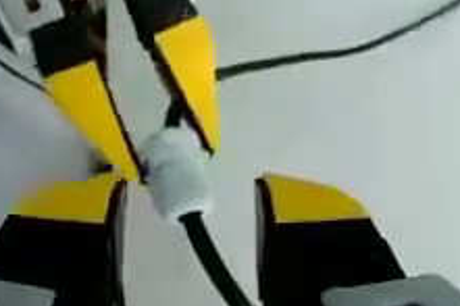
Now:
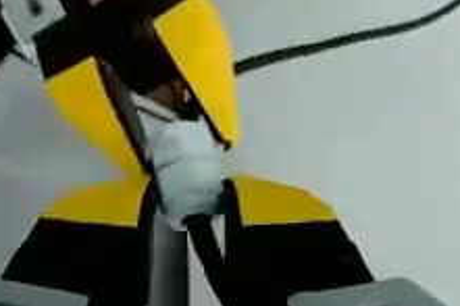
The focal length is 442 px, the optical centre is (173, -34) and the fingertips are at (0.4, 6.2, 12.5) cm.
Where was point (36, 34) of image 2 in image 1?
[33, 30]
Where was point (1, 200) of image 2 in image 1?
out of view
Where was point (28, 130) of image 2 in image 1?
out of view
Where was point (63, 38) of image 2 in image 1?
[60, 37]
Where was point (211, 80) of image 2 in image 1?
[201, 94]
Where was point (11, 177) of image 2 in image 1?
out of view
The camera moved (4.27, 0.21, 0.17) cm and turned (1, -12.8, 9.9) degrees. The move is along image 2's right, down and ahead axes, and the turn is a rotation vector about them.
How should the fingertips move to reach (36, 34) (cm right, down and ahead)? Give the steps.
Same point in image 1: (33, 30)
Lens distortion: small
With the camera's turn undone = (33, 30) rotated by (-1, 12.8, -9.9) degrees = (148, 49)
Parallax in x = 148 - 36 = 112 px
Pixels from centre = 148 - 173 = -25 px
Depth = (focal length * move right - pixels from centre * move ahead) / parallax = (442 * 4.27 - (-25) * 0.17) / 112 = (1887.34 - (-4.25)) / 112 = 1891.59 / 112 = 16.9 cm
Right of the camera: about -5.5 cm
Down from the camera: about 2.7 cm
Offset = (right, down, depth) - fingertips = (-5.5, 2.7, 16.9) - (0.4, 6.2, 12.5) = (-5.9, -3.5, 4.4) cm
Between the fingers? no
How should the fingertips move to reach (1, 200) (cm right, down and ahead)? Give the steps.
Same point in image 1: out of view, so can't triangulate
Estimated depth: about 27.6 cm
Right of the camera: about -12.8 cm
Down from the camera: about 17.4 cm
Offset = (right, down, depth) - fingertips = (-12.8, 17.4, 27.6) - (0.4, 6.2, 12.5) = (-13.2, 11.2, 15.1) cm
Between the fingers? no
